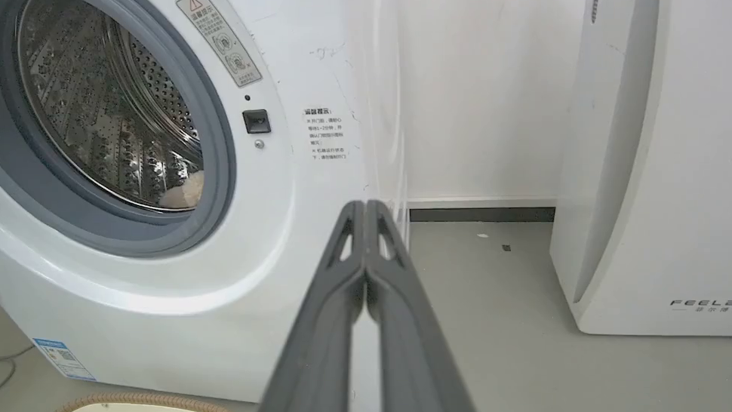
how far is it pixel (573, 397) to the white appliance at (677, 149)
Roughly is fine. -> About 39 cm apart.
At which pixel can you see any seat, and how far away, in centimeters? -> I don't see the seat anywhere in the frame.
